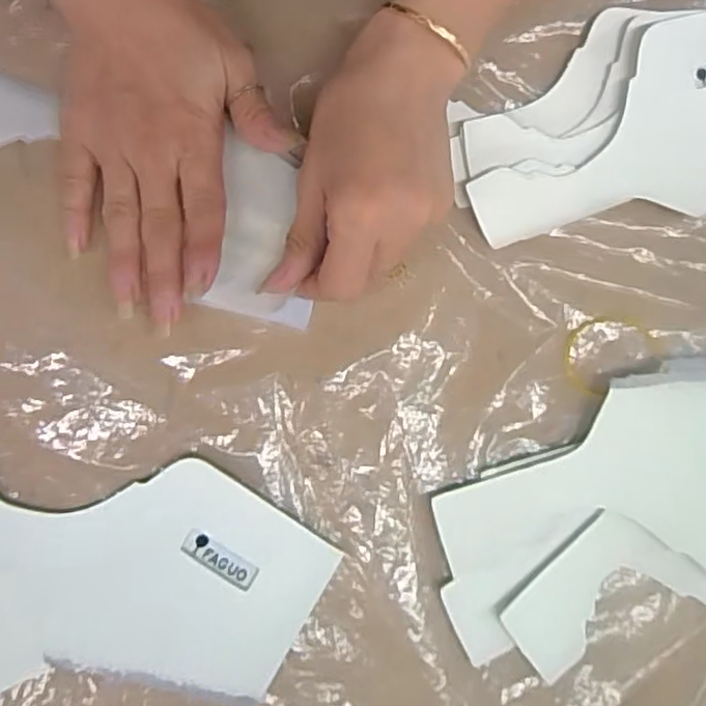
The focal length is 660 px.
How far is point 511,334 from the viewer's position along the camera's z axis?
324 millimetres

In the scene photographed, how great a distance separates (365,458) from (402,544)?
0.040 m

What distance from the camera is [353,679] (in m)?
0.314

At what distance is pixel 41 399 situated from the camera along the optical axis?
0.306 metres

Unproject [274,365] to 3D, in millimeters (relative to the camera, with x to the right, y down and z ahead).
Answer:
(-37, 4, 311)

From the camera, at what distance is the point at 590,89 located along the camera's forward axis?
32.7 centimetres

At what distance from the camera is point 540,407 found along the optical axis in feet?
1.053

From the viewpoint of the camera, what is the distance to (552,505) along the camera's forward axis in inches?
12.60

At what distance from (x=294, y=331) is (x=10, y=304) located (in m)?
0.135

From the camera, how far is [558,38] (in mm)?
333

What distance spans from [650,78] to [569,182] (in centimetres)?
6.8

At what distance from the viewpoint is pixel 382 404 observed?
31.6cm

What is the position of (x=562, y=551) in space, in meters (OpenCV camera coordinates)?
(0.094, 0.085, 0.321)

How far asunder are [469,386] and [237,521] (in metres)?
0.122

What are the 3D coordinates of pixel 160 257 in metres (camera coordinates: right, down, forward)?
(-0.089, -0.045, 0.299)

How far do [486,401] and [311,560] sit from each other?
106 millimetres

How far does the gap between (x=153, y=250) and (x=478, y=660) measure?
230mm

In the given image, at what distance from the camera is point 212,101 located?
293mm
